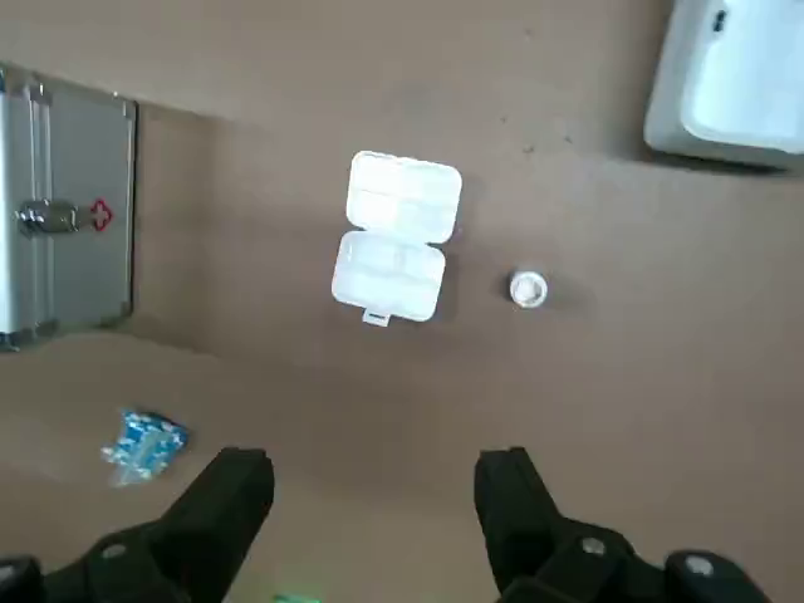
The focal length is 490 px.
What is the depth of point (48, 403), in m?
0.64
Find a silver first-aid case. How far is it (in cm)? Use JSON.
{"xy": [68, 137], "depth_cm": 44.8}
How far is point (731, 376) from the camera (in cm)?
46.5
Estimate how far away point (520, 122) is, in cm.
45.6
